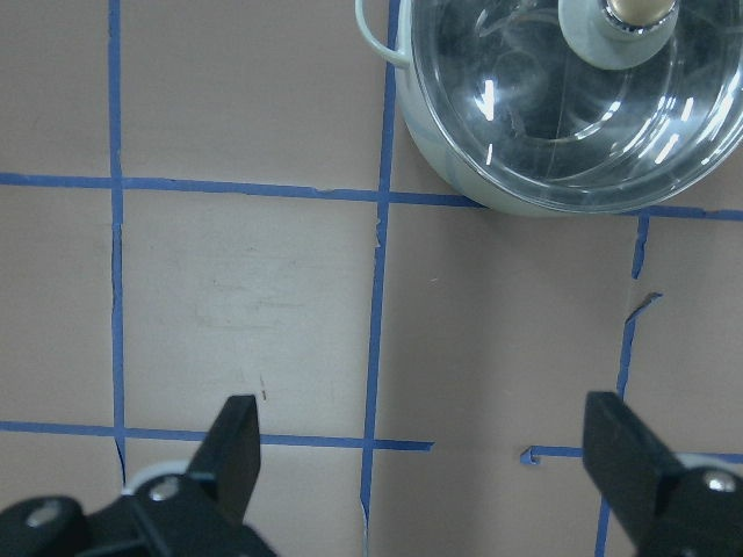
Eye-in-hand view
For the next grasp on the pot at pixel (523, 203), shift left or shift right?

right

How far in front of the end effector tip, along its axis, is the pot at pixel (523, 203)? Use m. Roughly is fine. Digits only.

0.22

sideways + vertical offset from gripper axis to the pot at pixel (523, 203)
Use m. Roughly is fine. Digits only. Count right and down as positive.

[0.08, -0.04]

